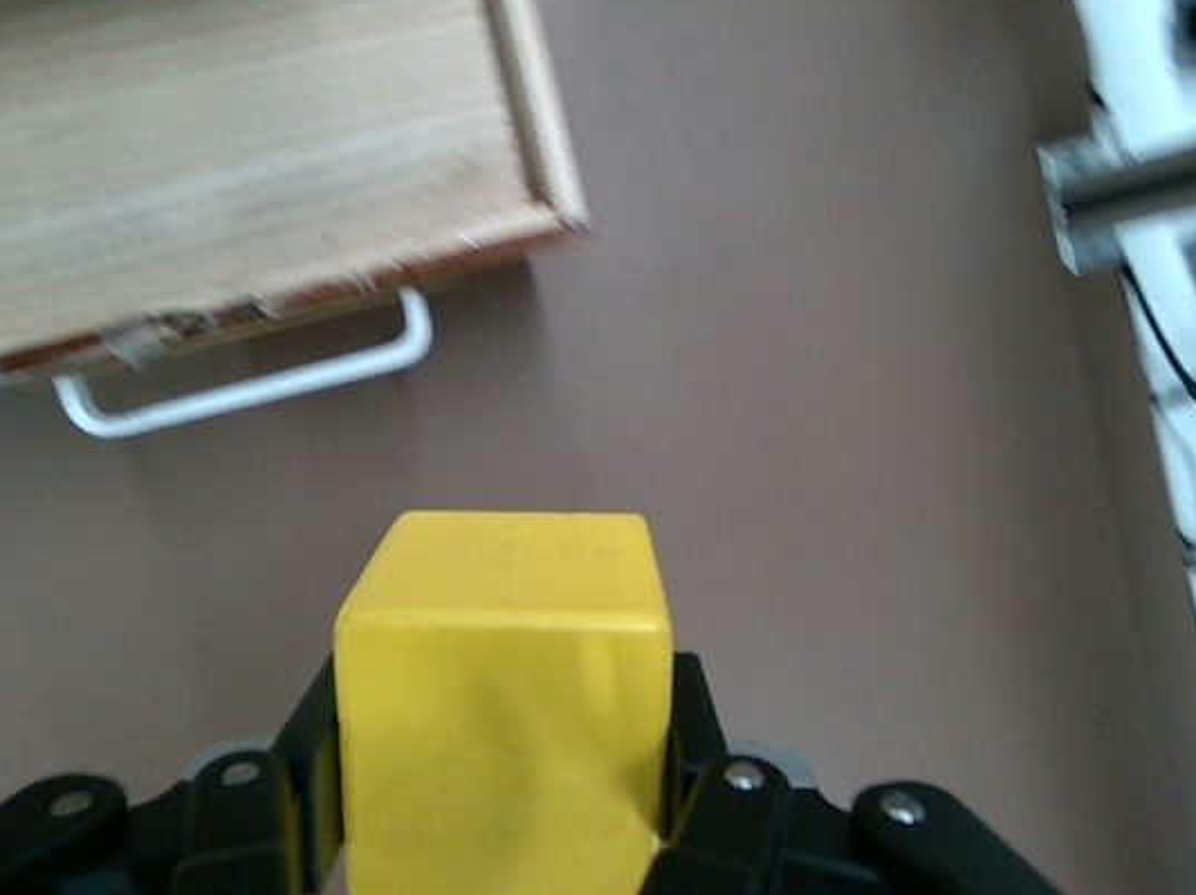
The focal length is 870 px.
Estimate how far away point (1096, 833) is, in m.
0.587
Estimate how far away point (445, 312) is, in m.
0.533
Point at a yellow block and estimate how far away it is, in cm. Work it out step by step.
Position in the image: (499, 638)
Edge pixels: (341, 708), (670, 713)
Size in the image = sqrt((670 - 341)^2 + (713 - 708)^2) = 329 px
Real size ≈ 4.9 cm
Depth = focal length * real size / size in the image = 870 * 4.9 / 329 = 13.0 cm
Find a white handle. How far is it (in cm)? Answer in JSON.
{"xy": [400, 353], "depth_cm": 45.2}
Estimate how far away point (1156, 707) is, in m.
0.587
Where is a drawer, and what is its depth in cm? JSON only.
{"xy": [241, 102], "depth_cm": 40.4}
